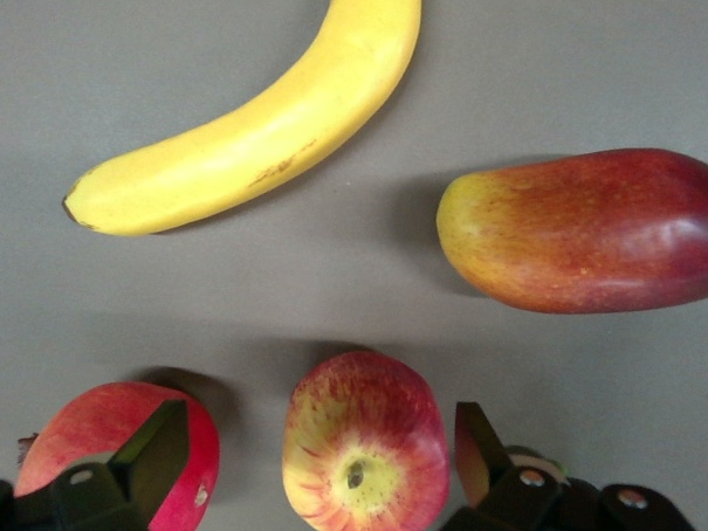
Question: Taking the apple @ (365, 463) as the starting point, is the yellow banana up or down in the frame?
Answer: up

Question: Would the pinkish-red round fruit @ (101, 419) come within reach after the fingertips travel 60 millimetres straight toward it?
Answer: no

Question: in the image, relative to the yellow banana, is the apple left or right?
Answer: right

